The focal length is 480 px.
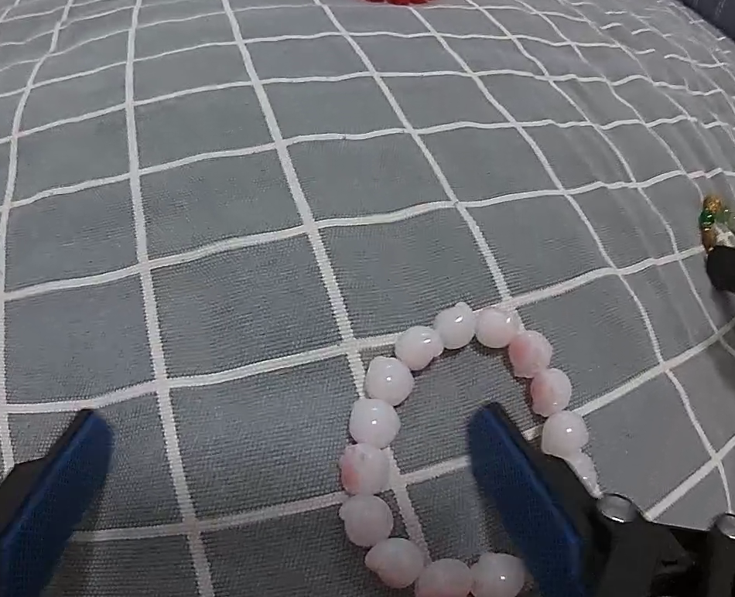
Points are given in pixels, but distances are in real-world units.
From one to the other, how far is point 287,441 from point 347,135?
104mm

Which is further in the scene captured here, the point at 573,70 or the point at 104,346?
the point at 573,70

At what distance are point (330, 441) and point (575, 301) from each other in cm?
8.5

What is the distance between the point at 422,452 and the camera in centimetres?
10.9

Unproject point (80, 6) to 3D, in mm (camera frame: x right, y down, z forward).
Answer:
(-163, -177, 206)

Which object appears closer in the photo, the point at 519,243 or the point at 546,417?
the point at 546,417

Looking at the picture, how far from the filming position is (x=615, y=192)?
171 millimetres

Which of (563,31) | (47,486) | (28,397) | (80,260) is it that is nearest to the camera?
(47,486)

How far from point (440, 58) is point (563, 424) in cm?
16.7

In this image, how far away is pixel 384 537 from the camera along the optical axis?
0.305 feet

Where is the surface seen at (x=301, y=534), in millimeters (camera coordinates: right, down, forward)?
(-13, 52, 95)

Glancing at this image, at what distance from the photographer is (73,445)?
79mm

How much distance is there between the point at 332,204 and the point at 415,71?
90mm

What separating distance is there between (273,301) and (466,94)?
4.96 inches

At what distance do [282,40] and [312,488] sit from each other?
18.2cm

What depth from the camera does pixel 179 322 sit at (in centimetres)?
11.7

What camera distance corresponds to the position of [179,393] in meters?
0.108

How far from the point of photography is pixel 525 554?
79 mm

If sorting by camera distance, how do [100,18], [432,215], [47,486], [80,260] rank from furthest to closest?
[100,18] → [432,215] → [80,260] → [47,486]

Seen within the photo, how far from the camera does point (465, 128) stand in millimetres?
172

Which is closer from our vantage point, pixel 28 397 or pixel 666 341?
pixel 28 397

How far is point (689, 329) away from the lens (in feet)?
0.472

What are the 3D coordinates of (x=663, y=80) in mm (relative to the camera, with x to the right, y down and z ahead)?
(201, -137, 244)
